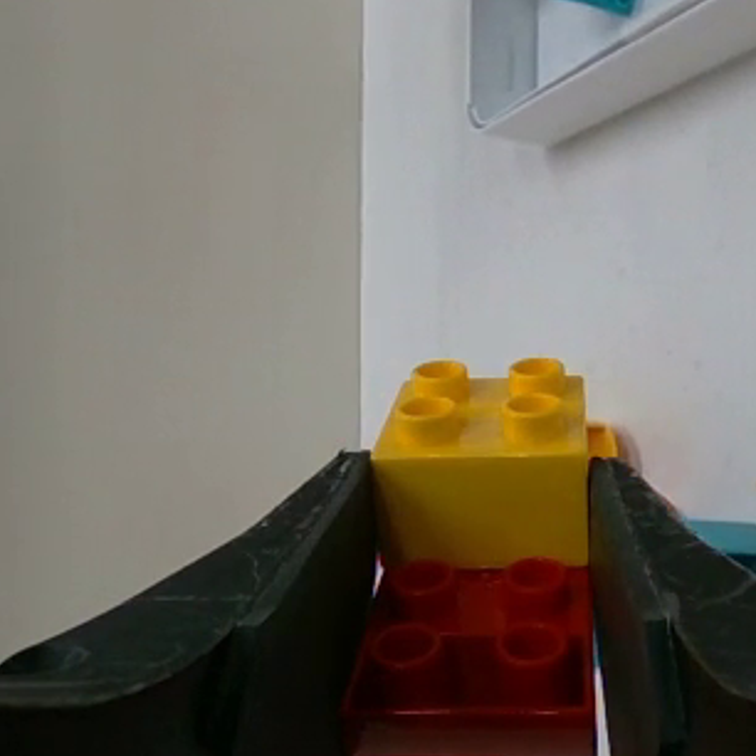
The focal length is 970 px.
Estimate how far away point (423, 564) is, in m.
0.137
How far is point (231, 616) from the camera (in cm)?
8.5
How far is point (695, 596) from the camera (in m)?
0.089
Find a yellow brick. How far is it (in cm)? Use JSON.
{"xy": [478, 458], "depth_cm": 13.7}
